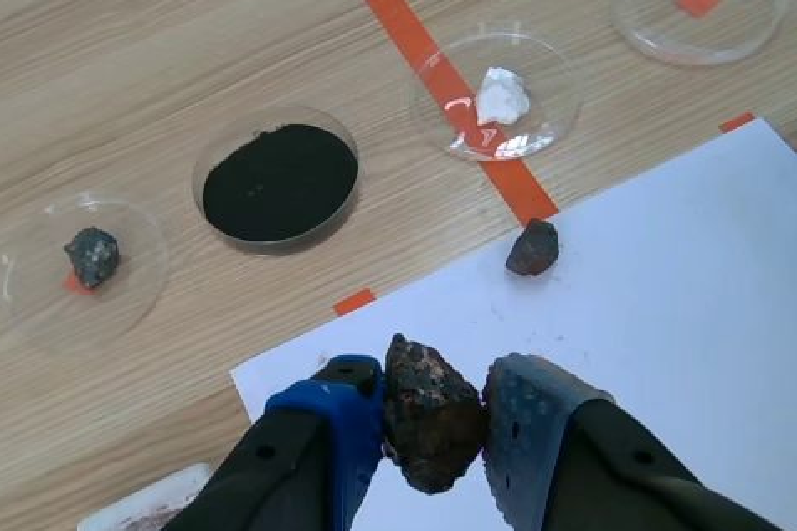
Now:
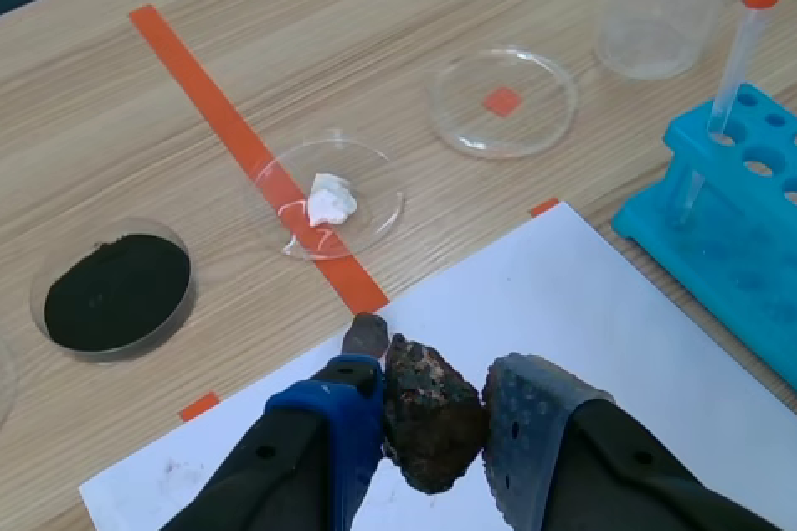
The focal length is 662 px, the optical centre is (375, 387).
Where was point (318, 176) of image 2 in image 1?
[491, 71]
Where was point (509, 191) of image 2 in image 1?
[699, 102]
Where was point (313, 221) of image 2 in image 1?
[482, 120]
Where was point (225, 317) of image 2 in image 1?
[383, 213]
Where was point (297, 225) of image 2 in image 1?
[463, 122]
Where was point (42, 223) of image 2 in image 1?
[197, 102]
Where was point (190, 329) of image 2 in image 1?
[346, 222]
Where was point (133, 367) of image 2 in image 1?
[287, 256]
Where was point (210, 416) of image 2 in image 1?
[364, 312]
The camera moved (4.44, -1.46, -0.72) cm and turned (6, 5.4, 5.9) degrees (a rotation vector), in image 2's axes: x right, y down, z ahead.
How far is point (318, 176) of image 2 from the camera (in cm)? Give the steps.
Match in image 1: (491, 71)
Lens distortion: small
Corrected for the turn = (491, 71) rotated by (-6, -5.4, -5.9) degrees = (396, 148)
Disparity in x = 396 - 318 = 78 px
Pixels from centre = 396 - 375 = 21 px
Depth = (focal length × move right - pixels from centre × move ahead) / disparity = (662 × 4.44 - 21 × (-0.72)) / 78 = (2939.28 - (-15.12)) / 78 = 2954.4 / 78 = 37.9 cm
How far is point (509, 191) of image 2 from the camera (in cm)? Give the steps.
Match in image 1: (699, 102)
Lens distortion: small
Corrected for the turn = (699, 102) rotated by (-6, -5.4, -5.9) degrees = (589, 164)
Disparity in x = 589 - 509 = 80 px
Pixels from centre = 589 - 375 = 214 px
Depth = (focal length × move right - pixels from centre × move ahead) / disparity = (662 × 4.44 - 214 × (-0.72)) / 80 = (2939.28 - (-154.08)) / 80 = 3093.36 / 80 = 38.7 cm
